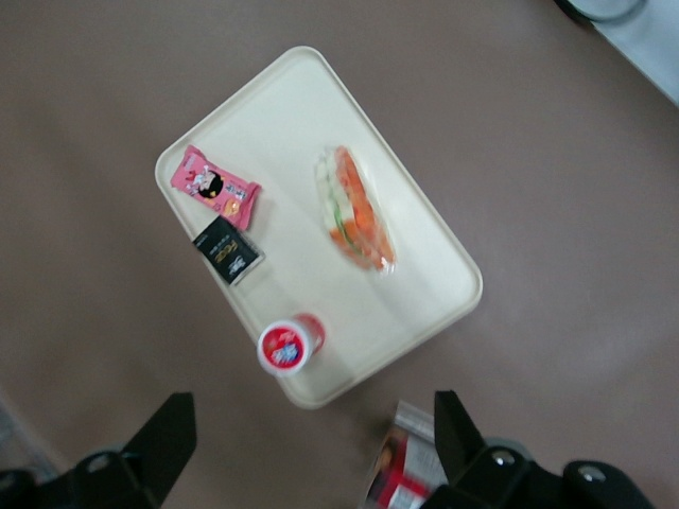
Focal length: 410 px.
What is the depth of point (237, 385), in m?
0.510
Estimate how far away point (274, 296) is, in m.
0.505
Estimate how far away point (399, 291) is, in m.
0.477
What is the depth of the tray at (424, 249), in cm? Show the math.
Real size ≈ 38.1 cm
Edge pixels: (217, 108), (399, 356)
Apparent size = √((399 - 217)² + (356 - 108)²) = 308 px
Distance = focal length · real size / apparent size = 410 · 38.1 / 308 = 50.7 cm
